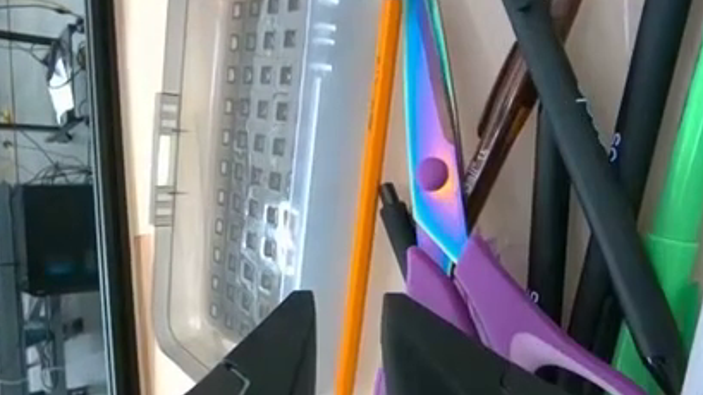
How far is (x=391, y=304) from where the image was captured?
0.325 feet

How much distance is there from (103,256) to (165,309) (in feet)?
0.488

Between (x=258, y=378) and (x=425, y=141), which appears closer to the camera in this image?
(x=258, y=378)

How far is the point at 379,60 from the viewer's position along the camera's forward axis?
21.2 centimetres

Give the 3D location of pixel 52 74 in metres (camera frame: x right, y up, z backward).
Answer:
(-1.868, 0.769, -3.324)

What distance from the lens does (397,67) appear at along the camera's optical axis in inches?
8.56

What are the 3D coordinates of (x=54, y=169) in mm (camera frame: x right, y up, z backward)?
(-1907, 183, -3398)

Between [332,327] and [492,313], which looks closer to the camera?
[492,313]

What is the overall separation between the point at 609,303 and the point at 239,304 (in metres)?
0.199

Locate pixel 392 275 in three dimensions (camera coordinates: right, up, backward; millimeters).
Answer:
(16, -31, -223)

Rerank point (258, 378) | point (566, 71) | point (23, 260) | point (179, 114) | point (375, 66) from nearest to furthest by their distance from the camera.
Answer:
point (258, 378) → point (566, 71) → point (375, 66) → point (179, 114) → point (23, 260)

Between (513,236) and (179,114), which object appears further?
(179,114)

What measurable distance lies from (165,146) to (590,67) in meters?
0.223

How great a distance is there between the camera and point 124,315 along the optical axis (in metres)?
0.431

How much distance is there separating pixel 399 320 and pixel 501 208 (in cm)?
10.4

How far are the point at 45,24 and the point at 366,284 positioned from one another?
389.3 cm

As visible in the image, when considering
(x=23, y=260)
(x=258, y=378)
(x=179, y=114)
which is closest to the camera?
(x=258, y=378)

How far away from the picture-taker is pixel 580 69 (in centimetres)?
17.0

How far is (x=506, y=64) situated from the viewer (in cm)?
17.1

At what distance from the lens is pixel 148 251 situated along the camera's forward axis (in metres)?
0.404

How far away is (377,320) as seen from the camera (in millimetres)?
229

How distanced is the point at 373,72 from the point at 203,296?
0.179m

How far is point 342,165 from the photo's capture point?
0.714 feet
